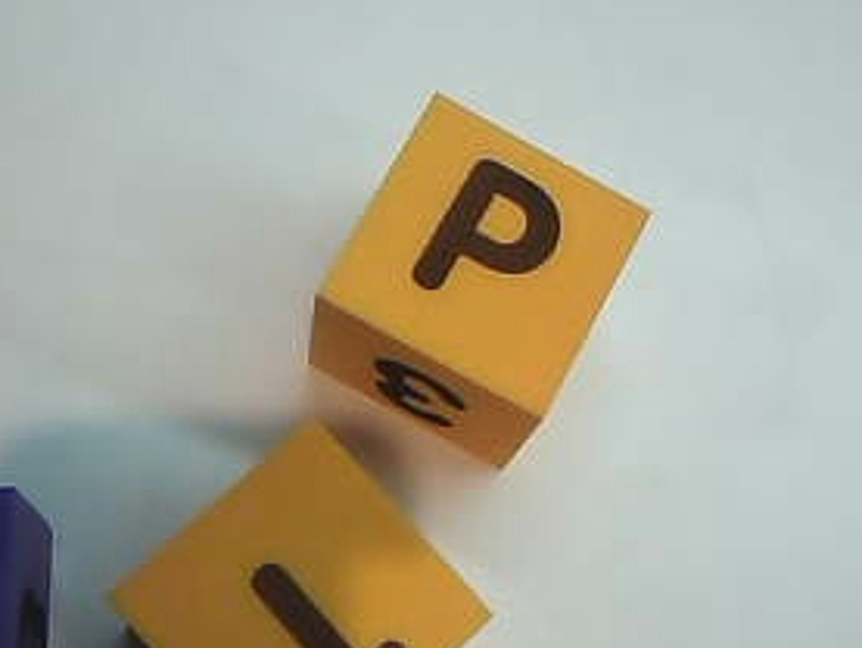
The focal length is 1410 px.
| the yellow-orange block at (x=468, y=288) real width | 0.049 m |
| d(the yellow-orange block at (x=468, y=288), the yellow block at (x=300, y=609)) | 0.070 m |
